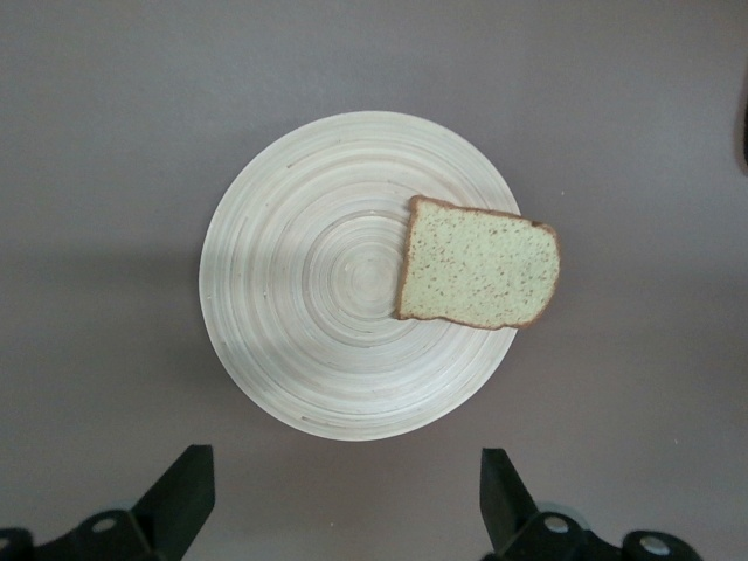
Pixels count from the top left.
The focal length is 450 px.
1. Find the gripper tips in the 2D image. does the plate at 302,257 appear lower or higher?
higher
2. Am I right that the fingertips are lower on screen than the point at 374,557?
no
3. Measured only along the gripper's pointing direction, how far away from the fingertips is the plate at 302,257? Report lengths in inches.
9.8 in
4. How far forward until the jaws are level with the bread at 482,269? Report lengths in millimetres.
255 mm
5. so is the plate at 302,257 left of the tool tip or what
yes
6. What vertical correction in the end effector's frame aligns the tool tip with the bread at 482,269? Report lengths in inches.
up by 2.2 in
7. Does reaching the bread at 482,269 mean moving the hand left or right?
right
